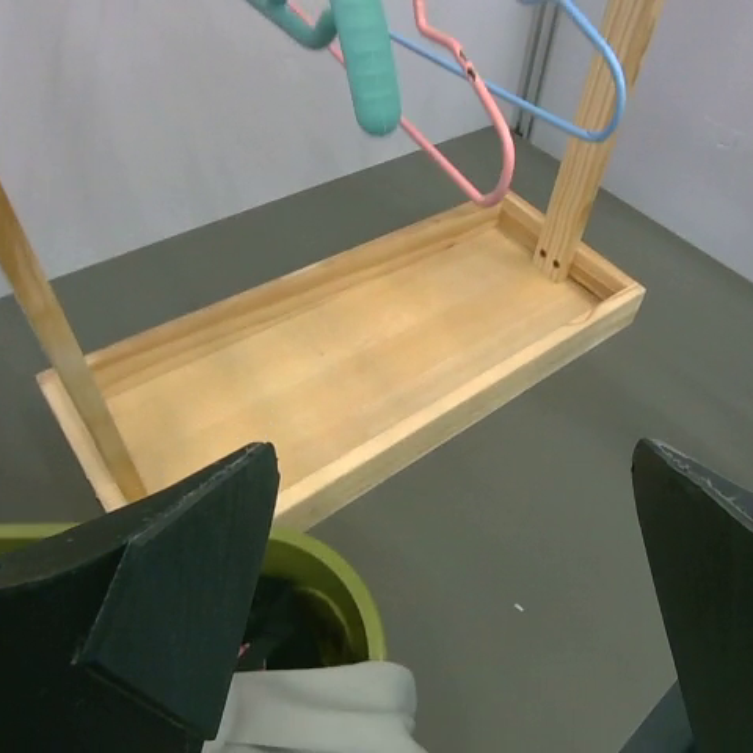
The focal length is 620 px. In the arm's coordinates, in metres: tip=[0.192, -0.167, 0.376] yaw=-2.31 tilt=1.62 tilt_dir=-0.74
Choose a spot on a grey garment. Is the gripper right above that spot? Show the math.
Grey garment: at (358, 706)
Going straight down, the gripper lands at: (412, 693)
Error right in the picture ≈ -0.025 m
Error up in the picture ≈ -0.010 m
Picture right, in the arm's axes = (cos(yaw), sin(yaw)) = (cos(-2.31), sin(-2.31)) = (-0.674, -0.739)
Picture up, in the arm's axes = (-sin(yaw), cos(yaw)) = (0.739, -0.674)
Move = error right · picture right + error up · picture up = -0.025 · (-0.674, -0.739) + (-0.010) · (0.739, -0.674) = (0.009, 0.025) m
Target = tip + move = (0.192, -0.167) + (0.009, 0.025) = (0.201, -0.142) m
Distance to move = √(0.009² + 0.025²) = 0.027 m
Lined up (within 0.02 m)? 0.027 ≥ 0.02, so no
